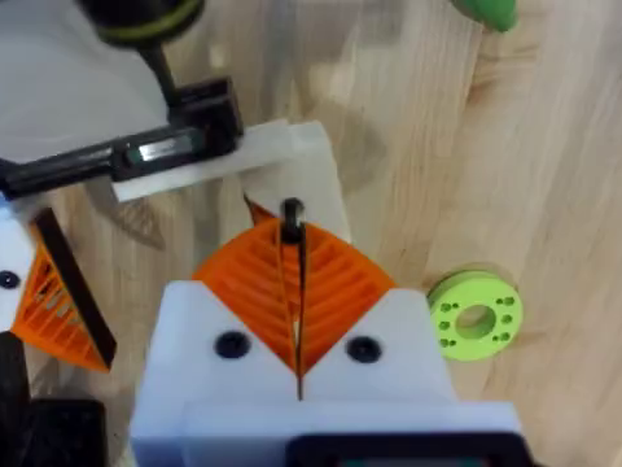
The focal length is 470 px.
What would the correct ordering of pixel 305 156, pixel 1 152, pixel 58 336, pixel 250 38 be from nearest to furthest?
pixel 1 152 < pixel 305 156 < pixel 58 336 < pixel 250 38

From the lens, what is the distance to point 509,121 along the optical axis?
1.251ft

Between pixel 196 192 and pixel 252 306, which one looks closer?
pixel 252 306

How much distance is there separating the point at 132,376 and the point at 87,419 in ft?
0.208

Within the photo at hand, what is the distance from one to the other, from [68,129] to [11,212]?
73 millimetres

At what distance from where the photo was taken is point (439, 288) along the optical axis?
0.430 m

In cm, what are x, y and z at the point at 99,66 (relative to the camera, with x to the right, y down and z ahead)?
(-5.4, -4.3, 11.9)

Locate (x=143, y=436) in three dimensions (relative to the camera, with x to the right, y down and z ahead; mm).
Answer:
(-39, 47, 109)

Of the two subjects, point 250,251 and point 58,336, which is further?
point 58,336

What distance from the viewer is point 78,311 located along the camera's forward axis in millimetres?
230

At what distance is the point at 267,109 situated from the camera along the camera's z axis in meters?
0.359

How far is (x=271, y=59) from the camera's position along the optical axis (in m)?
0.344

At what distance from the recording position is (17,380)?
1.351 m

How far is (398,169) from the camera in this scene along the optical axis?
1.275ft

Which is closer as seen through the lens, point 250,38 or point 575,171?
point 250,38

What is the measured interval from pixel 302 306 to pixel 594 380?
1.541ft

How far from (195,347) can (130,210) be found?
0.276 meters

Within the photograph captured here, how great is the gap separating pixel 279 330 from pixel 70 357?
14.3cm

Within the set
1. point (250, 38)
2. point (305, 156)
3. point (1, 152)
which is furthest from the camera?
point (250, 38)

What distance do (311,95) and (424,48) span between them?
89 mm

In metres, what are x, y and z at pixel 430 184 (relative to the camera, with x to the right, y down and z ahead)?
(0.099, -0.040, 0.397)

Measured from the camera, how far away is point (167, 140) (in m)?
0.172

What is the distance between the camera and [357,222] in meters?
0.405
